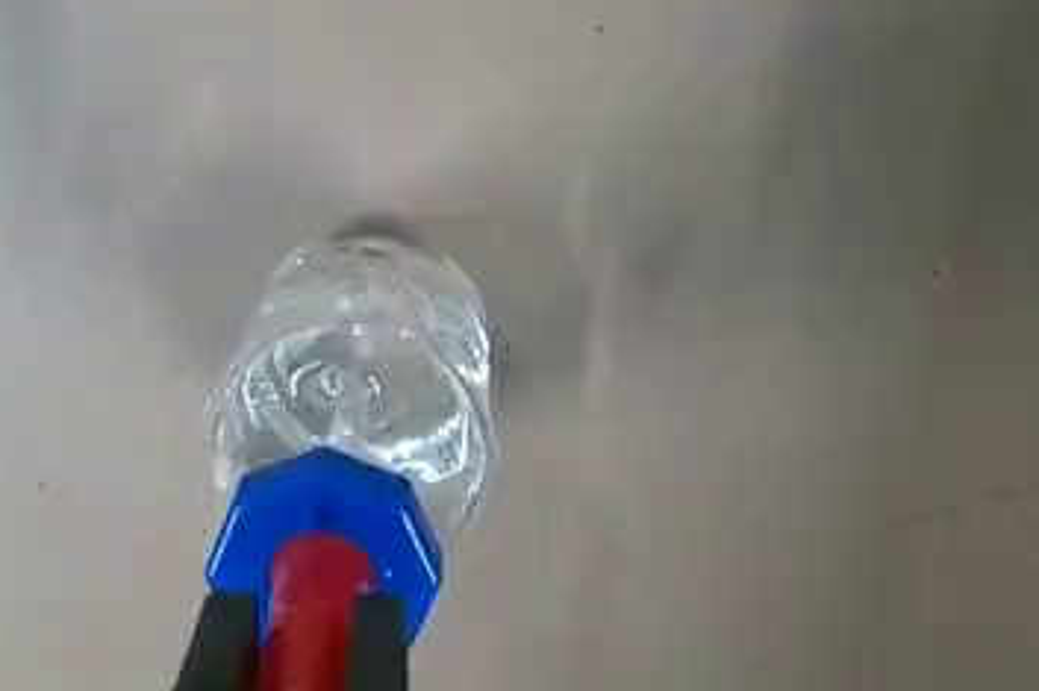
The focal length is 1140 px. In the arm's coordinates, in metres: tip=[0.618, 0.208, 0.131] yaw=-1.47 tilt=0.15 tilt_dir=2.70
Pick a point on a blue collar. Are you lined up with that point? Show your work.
Blue collar: at (328, 510)
Where the gripper would land: (309, 650)
Gap right in the image ≈ 0.001 m
Gap up in the image ≈ 0.011 m
Image right, in the arm's axes = (cos(yaw), sin(yaw)) = (cos(-1.47), sin(-1.47)) = (0.101, -0.995)
Image up, in the arm's axes = (-sin(yaw), cos(yaw)) = (0.995, 0.101)
Move = gap right × image right + gap up × image up = 0.001 × (0.101, -0.995) + 0.011 × (0.995, 0.101) = (0.011, 0.000) m
New position = tip + move = (0.618, 0.208) + (0.011, 0.000) = (0.629, 0.208) m
Length of the move = √(0.011² + 0.000²) = 0.011 m
Lined up (within 0.02 m)? 0.011 < 0.02, so yes
